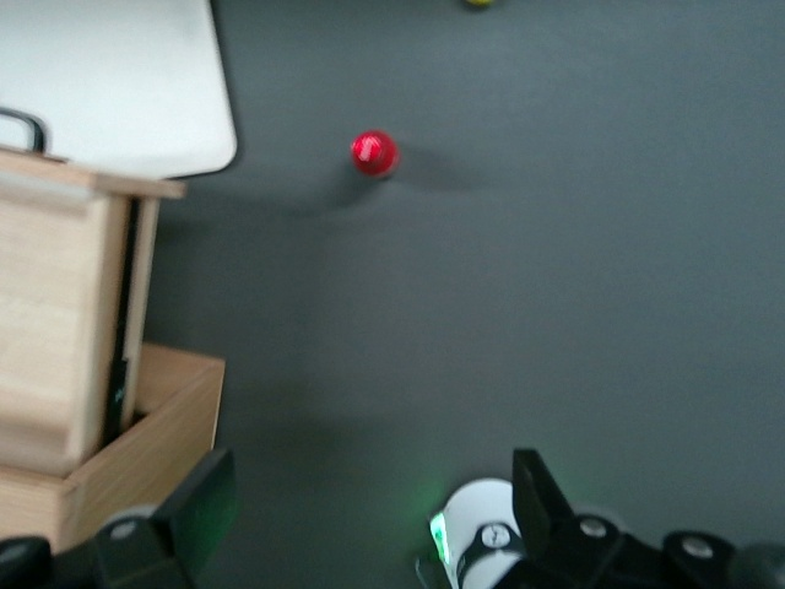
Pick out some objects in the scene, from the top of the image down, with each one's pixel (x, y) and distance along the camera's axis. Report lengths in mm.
- white tray: [135, 87], 628 mm
- red ball: [374, 153], 496 mm

